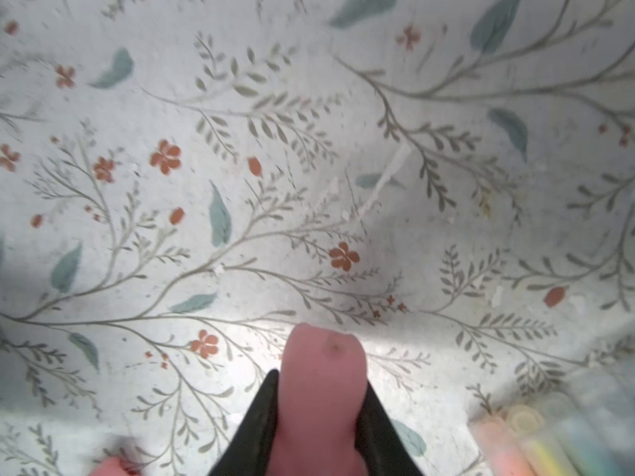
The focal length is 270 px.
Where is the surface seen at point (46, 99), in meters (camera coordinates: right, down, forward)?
(-0.146, -0.070, 0.142)

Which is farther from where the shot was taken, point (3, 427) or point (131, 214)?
point (3, 427)

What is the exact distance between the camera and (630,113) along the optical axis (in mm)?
118

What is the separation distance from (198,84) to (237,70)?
21 mm

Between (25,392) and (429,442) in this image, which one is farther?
(25,392)

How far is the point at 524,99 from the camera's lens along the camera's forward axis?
12.2 cm

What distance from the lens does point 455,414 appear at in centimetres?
13.8

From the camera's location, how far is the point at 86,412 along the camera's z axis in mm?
158

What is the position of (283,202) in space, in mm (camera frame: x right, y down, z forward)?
(-18, -17, 136)

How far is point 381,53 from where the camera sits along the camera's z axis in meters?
0.12

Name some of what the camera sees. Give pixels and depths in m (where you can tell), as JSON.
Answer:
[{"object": "floral mat", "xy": [239, 206], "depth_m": 0.138}, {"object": "pink pig", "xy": [323, 367]}]

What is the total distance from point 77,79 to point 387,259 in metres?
0.18

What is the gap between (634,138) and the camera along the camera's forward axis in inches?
4.69

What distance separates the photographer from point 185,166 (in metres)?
0.14

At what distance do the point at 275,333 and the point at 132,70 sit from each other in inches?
5.84

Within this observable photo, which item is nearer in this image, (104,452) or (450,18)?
(450,18)

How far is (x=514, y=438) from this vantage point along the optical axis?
0.12 meters

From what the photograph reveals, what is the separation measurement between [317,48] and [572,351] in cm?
18.4
